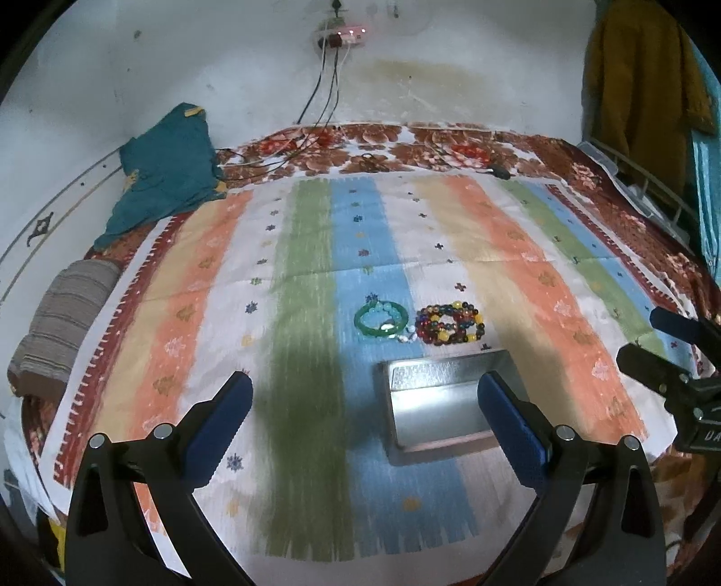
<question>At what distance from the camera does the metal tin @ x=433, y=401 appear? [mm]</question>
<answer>298mm</answer>
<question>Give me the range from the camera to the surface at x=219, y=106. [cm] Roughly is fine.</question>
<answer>76cm</answer>
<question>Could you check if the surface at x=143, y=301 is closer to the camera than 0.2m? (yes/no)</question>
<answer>no</answer>
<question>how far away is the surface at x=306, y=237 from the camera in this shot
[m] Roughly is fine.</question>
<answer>0.53m</answer>
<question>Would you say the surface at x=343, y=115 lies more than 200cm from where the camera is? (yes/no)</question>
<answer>no</answer>
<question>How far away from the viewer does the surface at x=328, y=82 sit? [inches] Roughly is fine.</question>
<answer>30in</answer>
